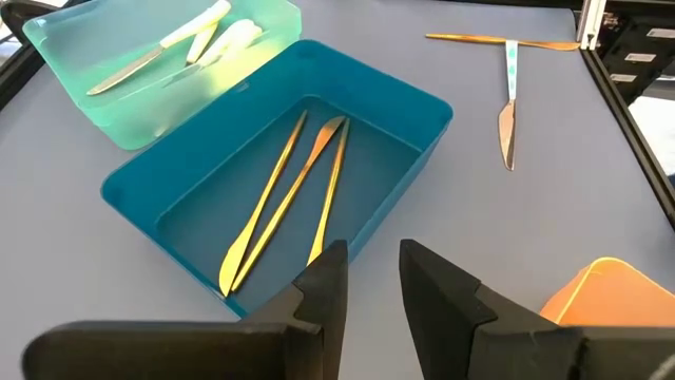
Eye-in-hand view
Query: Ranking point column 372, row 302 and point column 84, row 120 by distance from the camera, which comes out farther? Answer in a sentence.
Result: That's point column 84, row 120.
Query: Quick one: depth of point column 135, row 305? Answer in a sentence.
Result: Its depth is about 0.269 m.
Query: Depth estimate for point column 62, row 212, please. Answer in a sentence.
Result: The depth is 0.312 m.
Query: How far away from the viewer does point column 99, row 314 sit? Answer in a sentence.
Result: It's 0.265 m away.
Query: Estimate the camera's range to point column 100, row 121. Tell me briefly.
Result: Somewhere near 0.317 m.
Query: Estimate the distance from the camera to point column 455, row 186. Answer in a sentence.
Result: The camera is 0.344 m from point column 455, row 186.
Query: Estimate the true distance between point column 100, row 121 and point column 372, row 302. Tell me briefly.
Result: 0.298 m
